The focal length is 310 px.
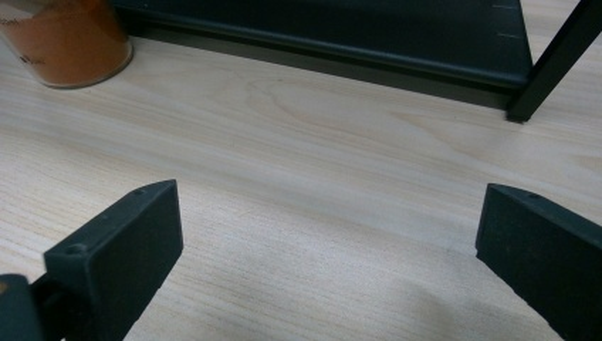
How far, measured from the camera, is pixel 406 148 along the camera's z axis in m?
0.141

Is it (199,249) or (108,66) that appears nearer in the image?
(199,249)

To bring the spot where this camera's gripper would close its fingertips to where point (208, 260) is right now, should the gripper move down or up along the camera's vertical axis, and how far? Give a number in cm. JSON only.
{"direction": "down", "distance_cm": 2.5}

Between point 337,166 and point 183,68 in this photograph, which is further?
point 183,68

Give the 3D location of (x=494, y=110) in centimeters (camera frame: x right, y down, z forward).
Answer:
(9.9, -3.1, 15.7)

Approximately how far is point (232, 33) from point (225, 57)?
0.061 ft

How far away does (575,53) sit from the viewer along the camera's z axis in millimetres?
122

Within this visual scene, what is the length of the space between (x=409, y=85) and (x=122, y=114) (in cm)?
15.1

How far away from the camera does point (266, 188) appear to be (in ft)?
0.419

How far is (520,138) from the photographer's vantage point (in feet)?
0.473

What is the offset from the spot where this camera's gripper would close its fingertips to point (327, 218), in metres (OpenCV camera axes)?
(0.001, 0.012, 0.006)

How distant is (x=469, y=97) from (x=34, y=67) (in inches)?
9.02

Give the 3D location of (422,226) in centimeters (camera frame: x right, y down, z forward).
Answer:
(4.6, 2.1, 11.6)

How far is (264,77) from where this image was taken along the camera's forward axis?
17.6 centimetres

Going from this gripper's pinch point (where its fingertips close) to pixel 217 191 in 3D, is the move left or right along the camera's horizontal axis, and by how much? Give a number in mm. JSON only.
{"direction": "left", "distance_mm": 43}

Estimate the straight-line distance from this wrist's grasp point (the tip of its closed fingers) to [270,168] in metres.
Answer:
0.032

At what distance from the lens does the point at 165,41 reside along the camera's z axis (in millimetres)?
201

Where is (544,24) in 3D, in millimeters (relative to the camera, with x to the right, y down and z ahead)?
(172, -102, 216)

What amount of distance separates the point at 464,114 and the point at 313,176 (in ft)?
0.285

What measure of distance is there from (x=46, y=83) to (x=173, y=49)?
0.072 meters

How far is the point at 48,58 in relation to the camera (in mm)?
159

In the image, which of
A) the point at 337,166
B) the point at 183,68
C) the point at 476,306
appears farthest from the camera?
the point at 183,68

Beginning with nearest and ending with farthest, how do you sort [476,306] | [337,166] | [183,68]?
1. [476,306]
2. [337,166]
3. [183,68]

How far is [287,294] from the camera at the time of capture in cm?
10.1

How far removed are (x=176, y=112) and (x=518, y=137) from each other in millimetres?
168

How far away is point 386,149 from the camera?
0.460 feet

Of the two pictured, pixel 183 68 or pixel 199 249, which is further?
pixel 183 68
